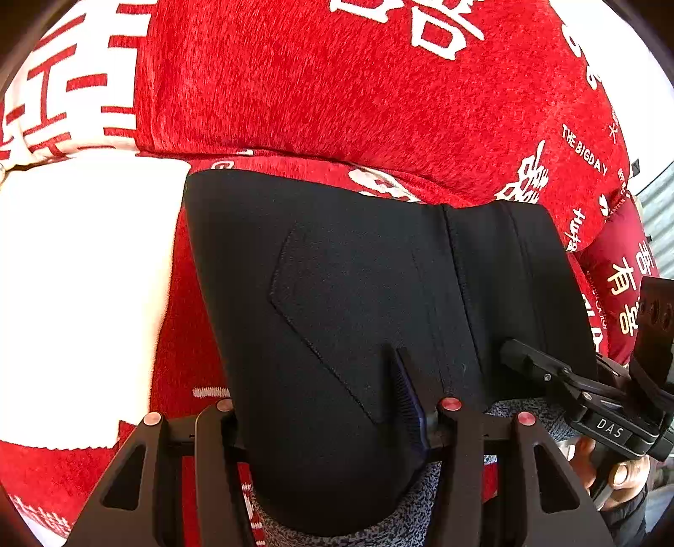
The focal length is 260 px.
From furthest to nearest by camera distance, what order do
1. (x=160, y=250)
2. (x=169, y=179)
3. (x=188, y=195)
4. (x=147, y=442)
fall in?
(x=169, y=179), (x=160, y=250), (x=188, y=195), (x=147, y=442)

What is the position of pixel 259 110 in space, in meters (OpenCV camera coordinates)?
(-0.096, -0.212, 0.253)

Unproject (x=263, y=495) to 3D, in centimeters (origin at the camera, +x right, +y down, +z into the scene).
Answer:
(-2.8, 7.7, 7.0)

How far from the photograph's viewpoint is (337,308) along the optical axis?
0.381 feet

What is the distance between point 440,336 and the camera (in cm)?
13.8

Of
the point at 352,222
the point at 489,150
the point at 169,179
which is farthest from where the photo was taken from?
the point at 489,150

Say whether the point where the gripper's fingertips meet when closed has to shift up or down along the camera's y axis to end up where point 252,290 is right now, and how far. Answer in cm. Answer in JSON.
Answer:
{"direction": "up", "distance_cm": 3.3}

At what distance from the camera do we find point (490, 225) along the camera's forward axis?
16.6 centimetres

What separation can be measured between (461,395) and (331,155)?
34.2 centimetres

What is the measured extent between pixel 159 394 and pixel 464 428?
0.196 m

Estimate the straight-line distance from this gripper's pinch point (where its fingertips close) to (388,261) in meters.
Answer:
0.057

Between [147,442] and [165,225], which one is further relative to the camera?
[165,225]

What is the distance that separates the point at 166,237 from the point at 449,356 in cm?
26.2

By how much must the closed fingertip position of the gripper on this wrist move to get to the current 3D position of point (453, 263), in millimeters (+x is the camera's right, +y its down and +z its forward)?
(77, -50, 30)

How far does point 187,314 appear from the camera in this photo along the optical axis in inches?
7.32

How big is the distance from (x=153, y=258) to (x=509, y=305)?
0.983 ft

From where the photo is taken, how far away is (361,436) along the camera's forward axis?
0.095 m

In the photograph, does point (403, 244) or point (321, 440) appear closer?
point (321, 440)

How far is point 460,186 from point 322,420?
0.448m

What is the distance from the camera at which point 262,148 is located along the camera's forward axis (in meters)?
0.315

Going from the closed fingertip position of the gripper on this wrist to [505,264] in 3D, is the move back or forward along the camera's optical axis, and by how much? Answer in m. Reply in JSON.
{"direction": "forward", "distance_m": 0.029}

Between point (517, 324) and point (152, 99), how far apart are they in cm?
45.1

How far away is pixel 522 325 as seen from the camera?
0.501ft

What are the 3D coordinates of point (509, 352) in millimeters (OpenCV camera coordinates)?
(110, 43, 138)

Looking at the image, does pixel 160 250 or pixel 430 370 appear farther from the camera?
pixel 160 250

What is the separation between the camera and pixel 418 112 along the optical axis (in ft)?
0.921

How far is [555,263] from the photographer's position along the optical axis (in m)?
0.145
